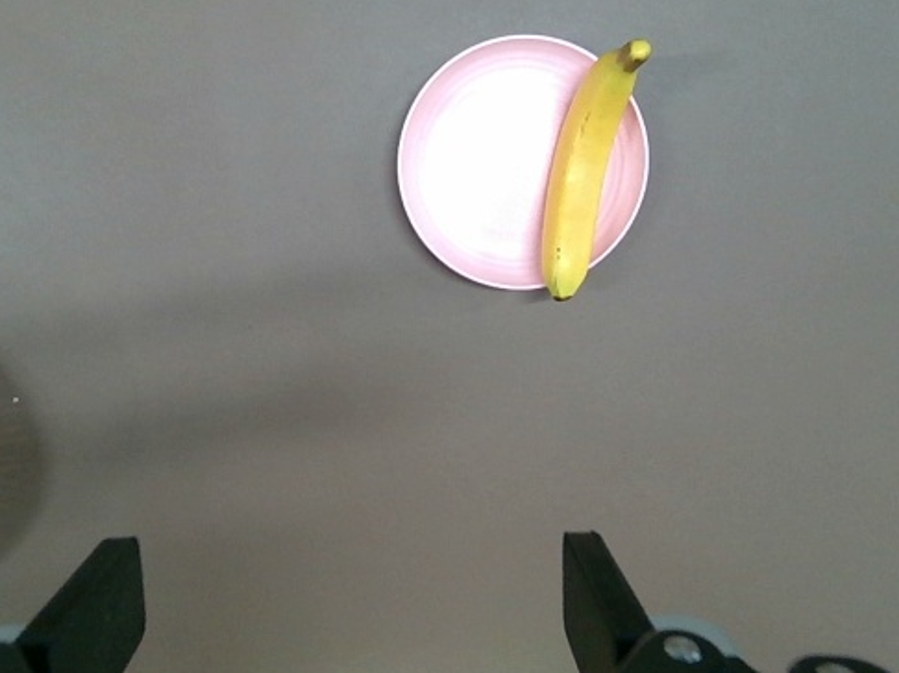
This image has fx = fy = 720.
How far to the side of the end effector does the banana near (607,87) lie, in cm? Answer: right 16.3
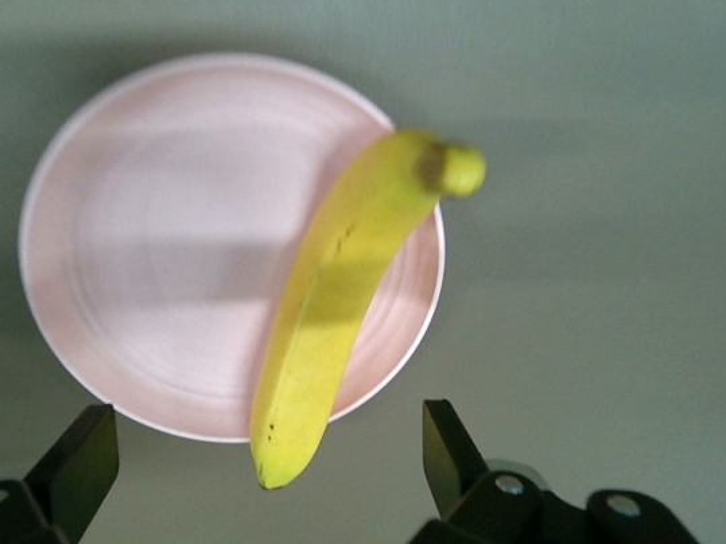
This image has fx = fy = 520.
How far to the side of the end effector does the pink plate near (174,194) lie, in cm? Answer: left 5.1
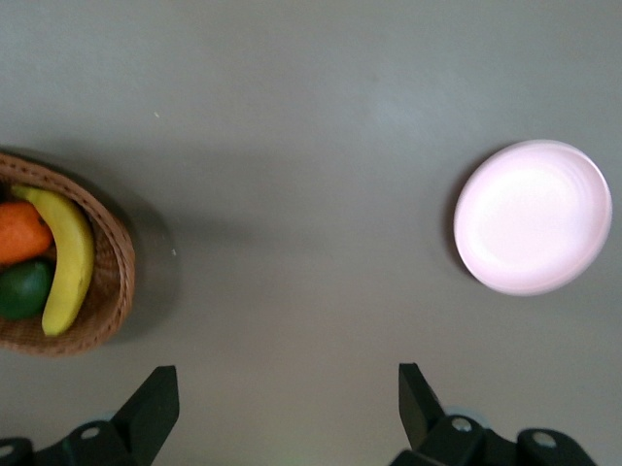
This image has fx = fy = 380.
How far to the side of the end effector does the orange fruit lie, in cm? Answer: left 32.3
